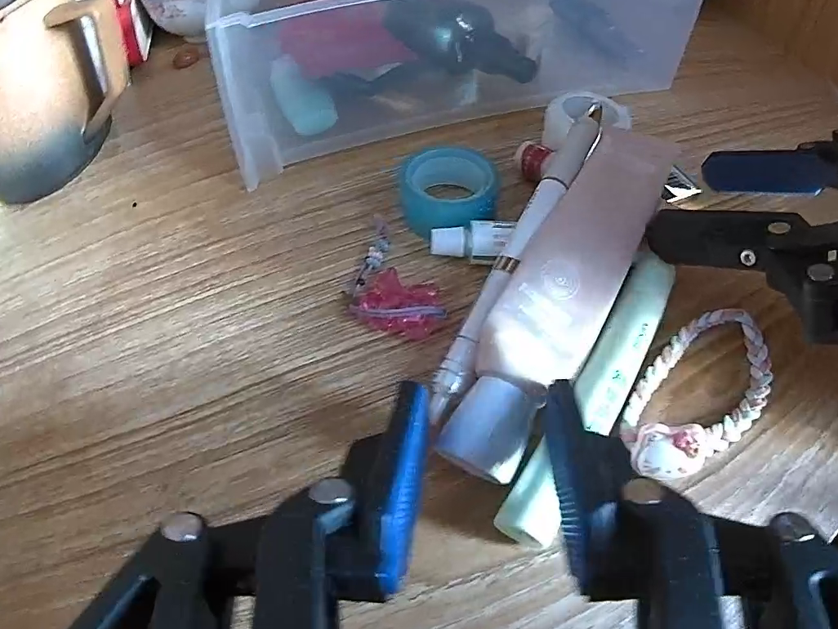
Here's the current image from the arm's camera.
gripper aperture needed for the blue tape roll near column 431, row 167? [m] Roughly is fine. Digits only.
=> 0.04
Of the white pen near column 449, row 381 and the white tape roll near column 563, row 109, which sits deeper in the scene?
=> white tape roll
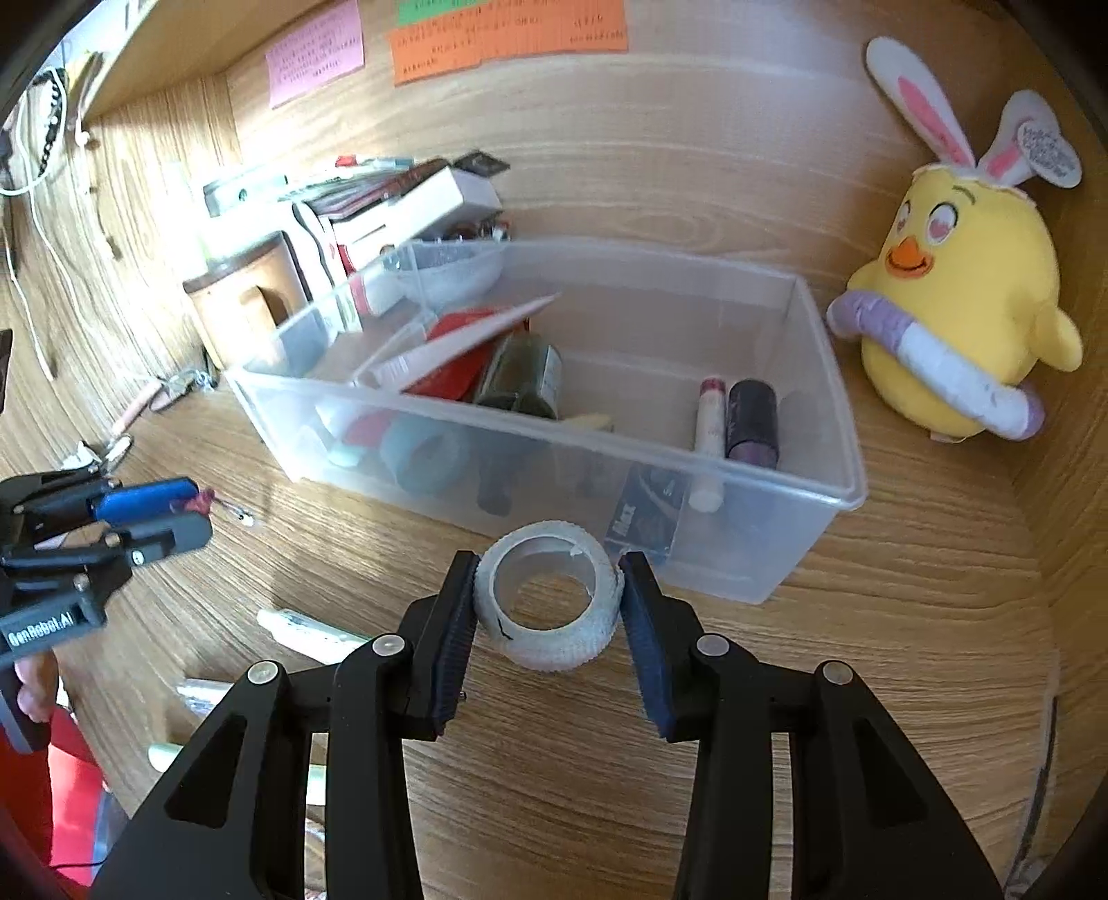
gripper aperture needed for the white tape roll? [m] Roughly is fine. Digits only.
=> 0.04
